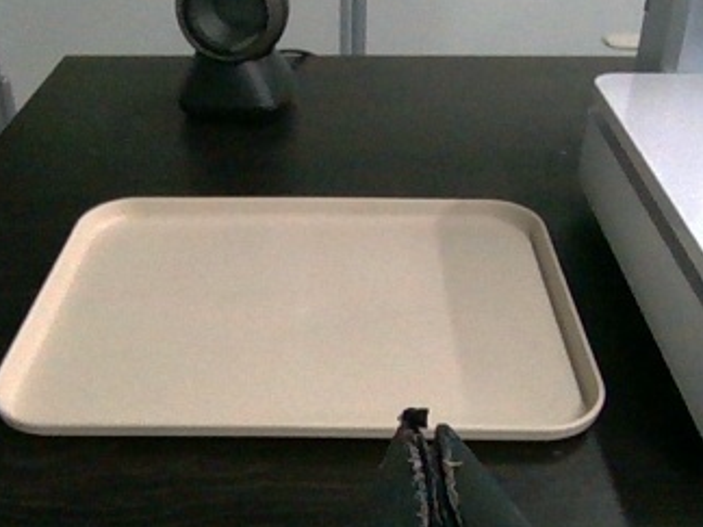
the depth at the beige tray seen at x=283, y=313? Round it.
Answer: Approx. 20 inches.
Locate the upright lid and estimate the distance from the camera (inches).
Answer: No upright lid in view, so I can't say.
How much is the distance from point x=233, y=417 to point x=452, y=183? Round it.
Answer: Approx. 11 inches.
